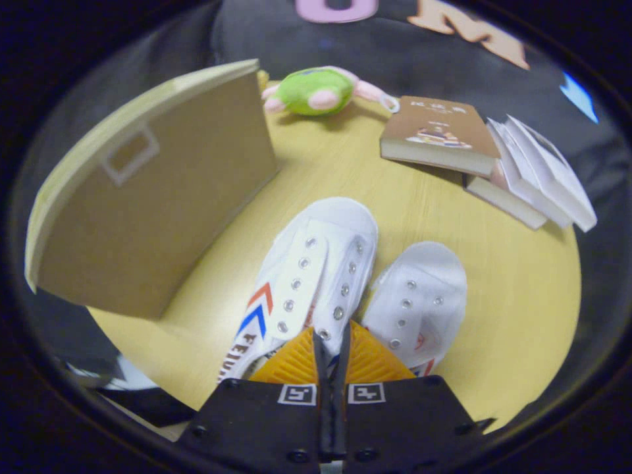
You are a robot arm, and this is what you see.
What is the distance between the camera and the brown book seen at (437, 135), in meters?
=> 0.239 meters
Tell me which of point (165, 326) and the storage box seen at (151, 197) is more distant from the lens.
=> point (165, 326)
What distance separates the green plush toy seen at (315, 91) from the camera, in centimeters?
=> 26.3 centimeters
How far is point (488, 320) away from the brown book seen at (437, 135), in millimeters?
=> 289 millimeters
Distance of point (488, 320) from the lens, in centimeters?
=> 17.4 centimeters
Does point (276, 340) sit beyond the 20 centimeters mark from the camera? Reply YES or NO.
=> NO
